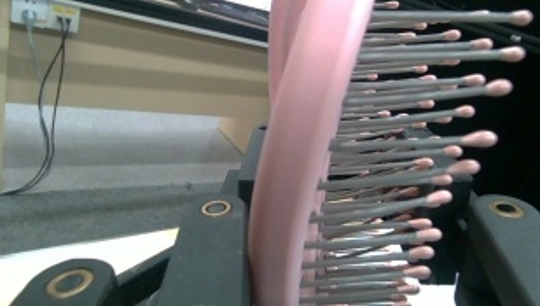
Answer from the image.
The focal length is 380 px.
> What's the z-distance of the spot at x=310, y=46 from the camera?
Approx. 2.2 inches.
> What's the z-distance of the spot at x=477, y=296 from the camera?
Approx. 3.0 inches.
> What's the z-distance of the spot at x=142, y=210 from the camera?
Approx. 60.1 inches.
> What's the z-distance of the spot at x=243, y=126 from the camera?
Approx. 85.1 inches.
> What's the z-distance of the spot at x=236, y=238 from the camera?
Approx. 2.7 inches.
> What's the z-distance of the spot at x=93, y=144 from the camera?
Approx. 72.4 inches.
